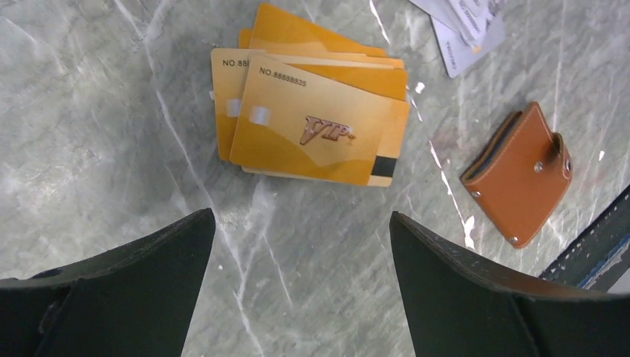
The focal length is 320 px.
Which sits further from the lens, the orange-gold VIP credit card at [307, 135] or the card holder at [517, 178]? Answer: The card holder
